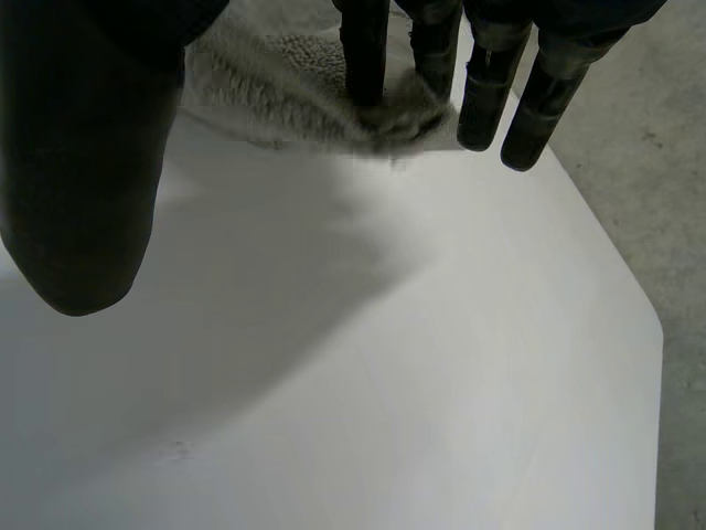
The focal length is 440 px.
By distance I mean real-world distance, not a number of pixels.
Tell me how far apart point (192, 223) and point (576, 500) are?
26.9cm

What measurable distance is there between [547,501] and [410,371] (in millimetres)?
118

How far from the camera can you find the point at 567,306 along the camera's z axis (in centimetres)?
37.8

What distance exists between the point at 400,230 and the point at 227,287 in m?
0.124

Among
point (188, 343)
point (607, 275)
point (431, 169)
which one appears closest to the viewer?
point (188, 343)

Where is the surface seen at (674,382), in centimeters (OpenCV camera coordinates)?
(47.8, 17.8, 63.2)

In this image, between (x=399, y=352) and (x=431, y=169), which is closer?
(x=399, y=352)

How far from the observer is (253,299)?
173 mm

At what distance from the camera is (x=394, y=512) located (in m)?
0.170

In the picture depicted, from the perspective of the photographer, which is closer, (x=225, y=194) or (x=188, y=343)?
(x=188, y=343)

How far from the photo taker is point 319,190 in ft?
0.750

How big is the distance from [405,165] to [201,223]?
6.63 inches

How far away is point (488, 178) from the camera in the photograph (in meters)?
0.394

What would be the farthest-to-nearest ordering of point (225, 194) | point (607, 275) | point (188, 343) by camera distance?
point (607, 275) > point (225, 194) > point (188, 343)

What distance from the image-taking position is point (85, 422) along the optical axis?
120 millimetres

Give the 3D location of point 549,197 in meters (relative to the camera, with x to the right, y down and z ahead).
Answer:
(0.234, -0.075, 0.504)

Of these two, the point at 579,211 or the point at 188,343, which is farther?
the point at 579,211

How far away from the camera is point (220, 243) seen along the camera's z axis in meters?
0.175

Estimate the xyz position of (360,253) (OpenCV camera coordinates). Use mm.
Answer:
(6, -4, 227)

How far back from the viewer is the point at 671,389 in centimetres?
63.5

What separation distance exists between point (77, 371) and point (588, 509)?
293 mm

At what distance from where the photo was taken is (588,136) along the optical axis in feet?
1.989

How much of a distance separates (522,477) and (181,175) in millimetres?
229
